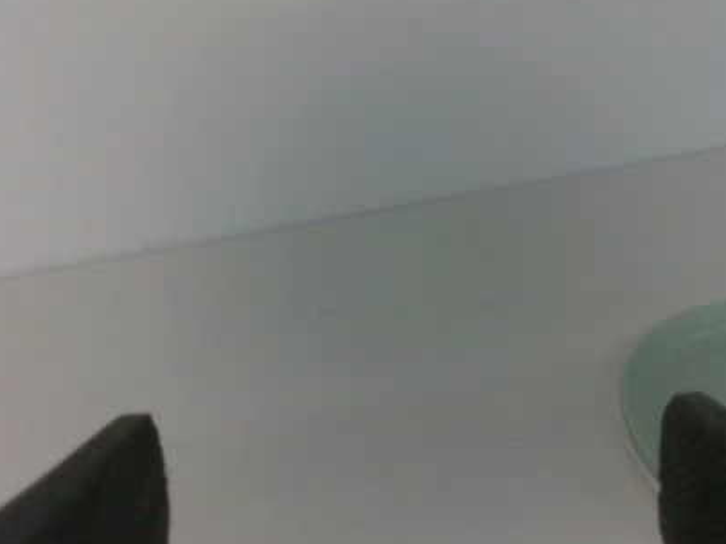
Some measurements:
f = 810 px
1. What's the camera's distance to the point at <308, 130>?
24.1 inches
2. What's the camera's distance to the point at <232, 35>?
22.2 inches
3. What's the camera's distance to the point at <121, 383>?
20.8 inches
4. What's the camera's distance to the point at <698, 313>?
21.0 inches
5. What's the camera's distance to the point at <105, 367>?
21.4 inches
6. What's the camera's distance to the point at <270, 408>?
19.7 inches
7. For this image, determine the depth of the point at <148, 133>.
23.2 inches
